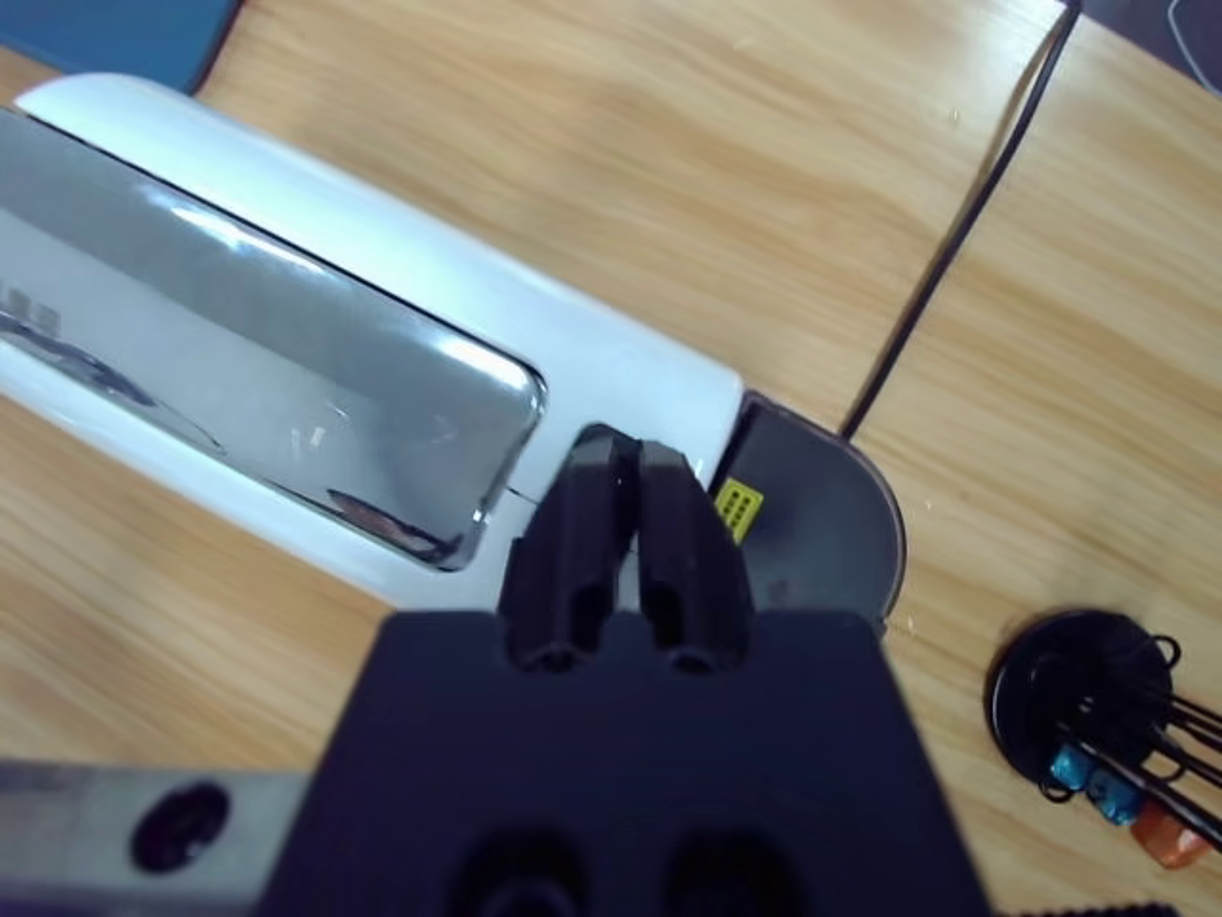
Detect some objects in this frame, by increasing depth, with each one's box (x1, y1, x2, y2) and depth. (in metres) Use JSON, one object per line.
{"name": "white coffee machine", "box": [0, 75, 903, 627], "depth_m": 0.121}
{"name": "orange coffee capsule", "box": [1130, 800, 1211, 869], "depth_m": 0.238}
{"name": "black wire rack", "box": [985, 609, 1222, 850], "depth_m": 0.322}

